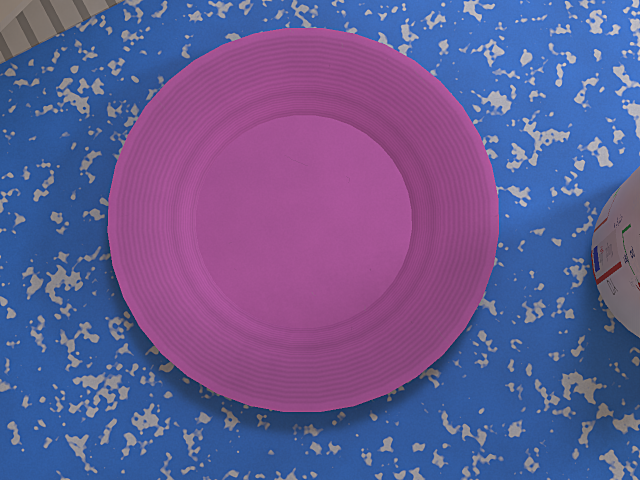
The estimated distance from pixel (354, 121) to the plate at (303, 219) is five centimetres.
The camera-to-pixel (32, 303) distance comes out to fifty-eight centimetres.
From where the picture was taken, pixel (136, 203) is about fifty-eight centimetres away.
